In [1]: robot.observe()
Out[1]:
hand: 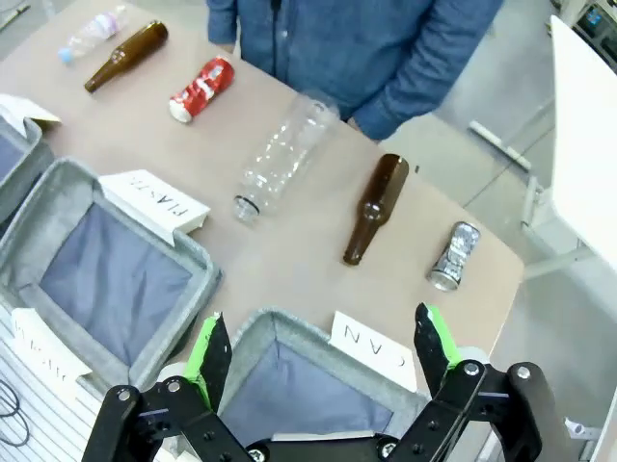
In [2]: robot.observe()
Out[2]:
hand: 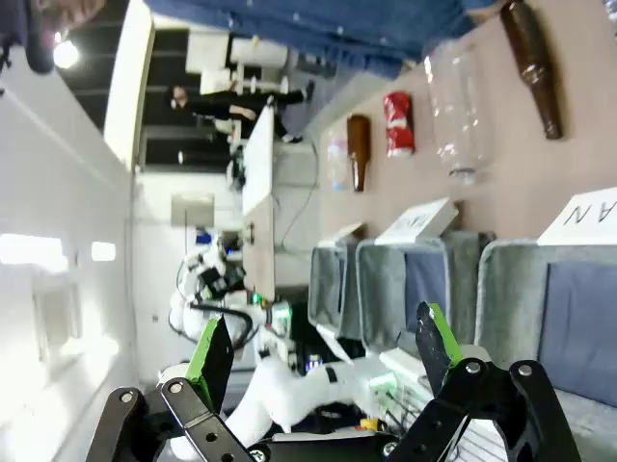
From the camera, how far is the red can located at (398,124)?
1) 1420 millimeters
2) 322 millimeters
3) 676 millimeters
3)
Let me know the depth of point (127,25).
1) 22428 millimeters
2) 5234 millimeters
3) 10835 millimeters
2)
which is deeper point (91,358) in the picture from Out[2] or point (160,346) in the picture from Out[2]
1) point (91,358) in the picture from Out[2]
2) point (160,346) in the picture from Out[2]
2)
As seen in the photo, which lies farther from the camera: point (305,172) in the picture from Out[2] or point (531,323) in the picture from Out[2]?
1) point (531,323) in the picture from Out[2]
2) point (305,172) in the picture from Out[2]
2)
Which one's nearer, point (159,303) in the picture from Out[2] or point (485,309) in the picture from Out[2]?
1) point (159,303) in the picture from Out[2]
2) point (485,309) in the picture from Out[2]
2)
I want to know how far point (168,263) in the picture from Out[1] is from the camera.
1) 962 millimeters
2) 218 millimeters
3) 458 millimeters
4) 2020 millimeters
3)
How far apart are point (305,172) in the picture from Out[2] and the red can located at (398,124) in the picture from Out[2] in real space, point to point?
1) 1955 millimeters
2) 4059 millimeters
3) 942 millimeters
1)
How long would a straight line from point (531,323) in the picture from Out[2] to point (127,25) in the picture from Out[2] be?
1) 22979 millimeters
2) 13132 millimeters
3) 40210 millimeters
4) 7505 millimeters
4)
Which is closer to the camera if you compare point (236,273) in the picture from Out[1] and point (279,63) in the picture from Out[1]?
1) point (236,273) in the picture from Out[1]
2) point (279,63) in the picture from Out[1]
1)
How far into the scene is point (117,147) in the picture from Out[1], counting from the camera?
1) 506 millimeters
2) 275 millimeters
1)
